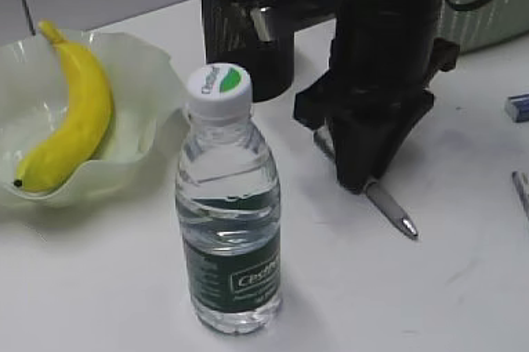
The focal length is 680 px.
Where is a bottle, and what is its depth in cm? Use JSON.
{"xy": [227, 173], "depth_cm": 34.7}
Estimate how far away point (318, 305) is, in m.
0.440
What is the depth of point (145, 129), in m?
0.572
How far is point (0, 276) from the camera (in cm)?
49.2
